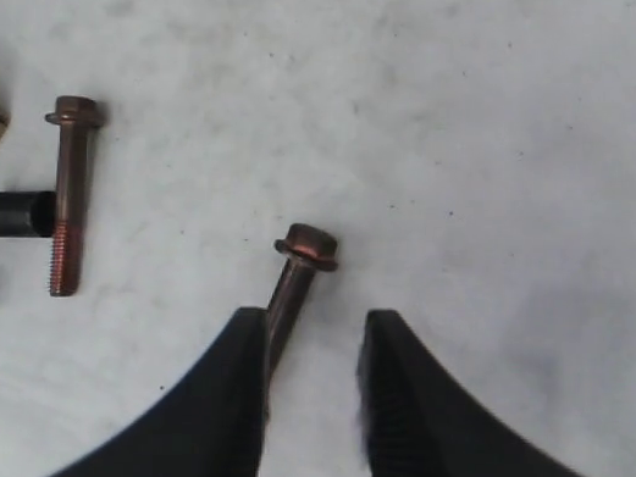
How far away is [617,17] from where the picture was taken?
0.546 ft

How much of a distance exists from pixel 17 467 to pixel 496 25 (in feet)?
0.737

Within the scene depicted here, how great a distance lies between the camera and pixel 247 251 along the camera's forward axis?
20.1 centimetres

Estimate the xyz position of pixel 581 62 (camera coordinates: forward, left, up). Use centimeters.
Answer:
(16.9, -7.4, 5.0)

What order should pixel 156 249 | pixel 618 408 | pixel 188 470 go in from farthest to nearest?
pixel 156 249 → pixel 618 408 → pixel 188 470

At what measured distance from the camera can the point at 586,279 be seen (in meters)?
0.163

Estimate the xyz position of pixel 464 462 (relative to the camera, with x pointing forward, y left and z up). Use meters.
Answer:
(0.070, -0.016, -0.025)

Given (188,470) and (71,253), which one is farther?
(71,253)

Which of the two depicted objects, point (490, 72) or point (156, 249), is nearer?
point (490, 72)

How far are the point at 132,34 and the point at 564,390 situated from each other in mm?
193

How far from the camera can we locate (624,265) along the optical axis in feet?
0.526

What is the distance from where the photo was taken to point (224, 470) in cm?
7.8

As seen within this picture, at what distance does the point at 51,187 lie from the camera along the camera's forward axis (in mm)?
236

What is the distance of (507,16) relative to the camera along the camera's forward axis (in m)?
0.177

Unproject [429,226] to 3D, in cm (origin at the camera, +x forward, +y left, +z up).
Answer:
(18.0, -3.3, 0.4)

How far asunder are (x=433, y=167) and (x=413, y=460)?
4.54 inches

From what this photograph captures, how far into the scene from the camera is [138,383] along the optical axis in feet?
0.694

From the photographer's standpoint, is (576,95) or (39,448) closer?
(576,95)

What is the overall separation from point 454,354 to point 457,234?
0.034 meters

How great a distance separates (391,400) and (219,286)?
4.63 inches

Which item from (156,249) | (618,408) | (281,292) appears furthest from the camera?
(156,249)

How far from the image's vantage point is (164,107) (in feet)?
0.722

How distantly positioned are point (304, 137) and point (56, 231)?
98 mm
